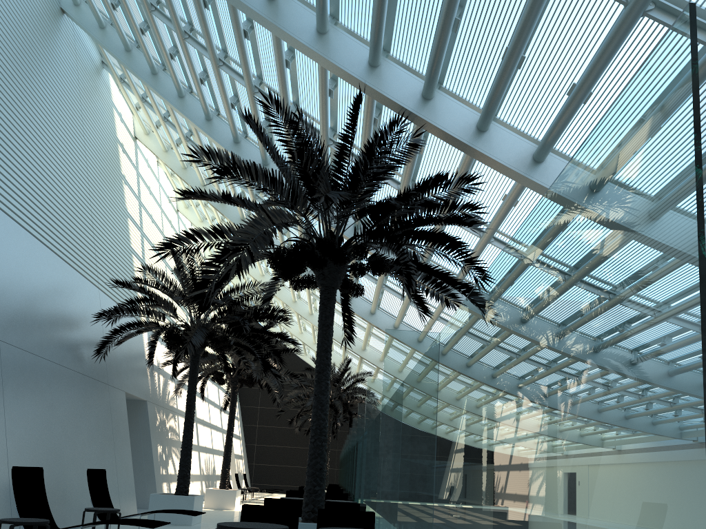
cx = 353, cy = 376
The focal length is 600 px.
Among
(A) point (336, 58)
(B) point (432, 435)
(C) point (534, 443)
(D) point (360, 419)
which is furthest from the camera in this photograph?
(D) point (360, 419)

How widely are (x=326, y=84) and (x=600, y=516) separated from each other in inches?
397

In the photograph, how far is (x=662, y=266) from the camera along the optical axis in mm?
1735

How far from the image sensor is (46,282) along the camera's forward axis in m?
12.4

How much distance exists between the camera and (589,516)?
83.2 inches

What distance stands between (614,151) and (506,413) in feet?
4.90

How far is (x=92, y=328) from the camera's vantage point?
1460 cm

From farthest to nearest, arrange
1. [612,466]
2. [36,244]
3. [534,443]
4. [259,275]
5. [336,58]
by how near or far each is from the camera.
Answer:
[259,275], [36,244], [336,58], [534,443], [612,466]

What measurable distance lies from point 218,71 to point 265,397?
27845 mm

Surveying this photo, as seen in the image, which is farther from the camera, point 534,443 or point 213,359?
point 213,359

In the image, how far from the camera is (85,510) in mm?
9868

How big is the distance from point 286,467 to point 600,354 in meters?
37.3

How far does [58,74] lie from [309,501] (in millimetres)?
13123

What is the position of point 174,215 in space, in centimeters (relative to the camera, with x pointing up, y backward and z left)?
(717, -2686, 799)

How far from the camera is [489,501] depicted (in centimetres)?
345

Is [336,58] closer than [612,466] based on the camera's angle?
No

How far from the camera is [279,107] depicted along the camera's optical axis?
8.34m

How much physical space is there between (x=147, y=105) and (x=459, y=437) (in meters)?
18.5

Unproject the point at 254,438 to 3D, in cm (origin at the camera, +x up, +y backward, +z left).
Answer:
(-402, -3881, 634)

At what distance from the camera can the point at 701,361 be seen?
1.52m

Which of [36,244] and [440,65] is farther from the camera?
[36,244]

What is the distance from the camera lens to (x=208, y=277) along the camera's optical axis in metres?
7.99

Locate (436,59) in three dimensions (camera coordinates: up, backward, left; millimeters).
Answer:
(4323, -8197, -1133)
